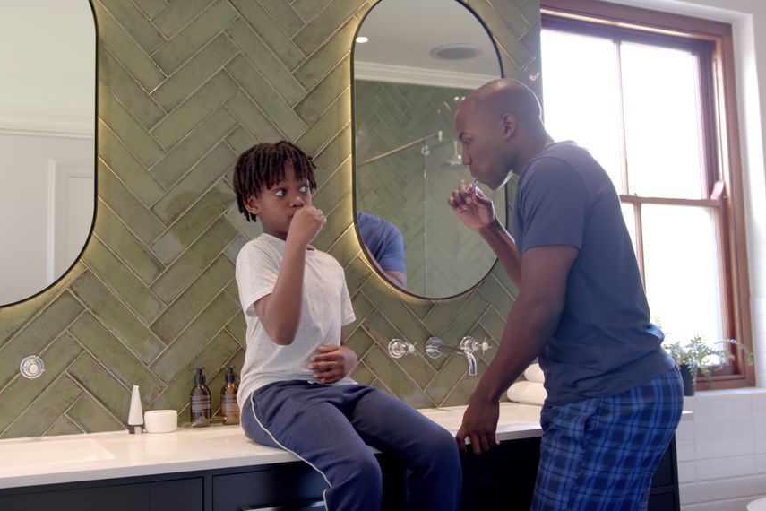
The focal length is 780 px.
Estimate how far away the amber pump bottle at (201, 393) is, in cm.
214.1
